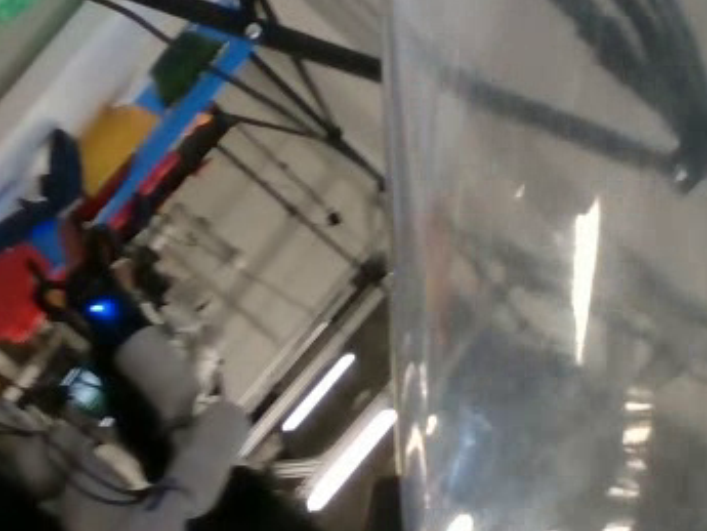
Question: please estimate depth for the surface at (171, 9)
A. 144 cm
B. 82 cm
C. 446 cm
D. 254 cm
Answer: B. 82 cm

Question: In this picture, how far from the camera is the surface at (238, 439)?
A. 1416 cm
B. 321 cm
C. 674 cm
D. 153 cm
Answer: D. 153 cm

Question: Which has more distance from the camera: the surface at (201, 171) or the surface at (150, 83)?
A. the surface at (150, 83)
B. the surface at (201, 171)
Answer: B. the surface at (201, 171)

Question: Work out how far the surface at (195, 218) is from the camera's viewpoint.
A. 252 cm
B. 520 cm
Answer: B. 520 cm

Question: how far the surface at (150, 83) from the surface at (189, 236)
A. 545 cm
B. 333 cm
Answer: B. 333 cm

Question: So how far away from us is the surface at (189, 236) in this picture?
A. 521 cm
B. 1120 cm
Answer: A. 521 cm

Question: what depth is the surface at (289, 421) at
A. 963 cm
B. 533 cm
Answer: B. 533 cm

